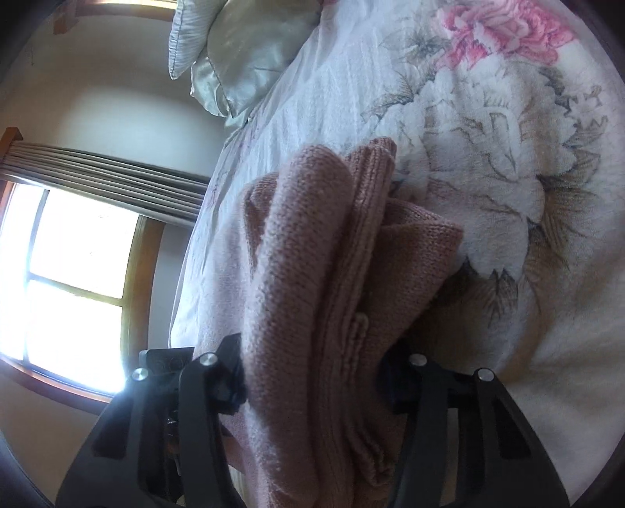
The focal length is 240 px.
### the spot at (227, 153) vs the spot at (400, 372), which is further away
The more distant is the spot at (227, 153).

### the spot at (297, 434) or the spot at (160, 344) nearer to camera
That's the spot at (297, 434).

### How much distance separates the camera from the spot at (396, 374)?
The depth is 7.6 centimeters.

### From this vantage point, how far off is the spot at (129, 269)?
That's 124.1 centimeters.

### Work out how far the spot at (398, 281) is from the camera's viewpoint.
Approximately 8.6 centimeters.

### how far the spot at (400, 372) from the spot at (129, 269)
Just about 170.8 centimeters.

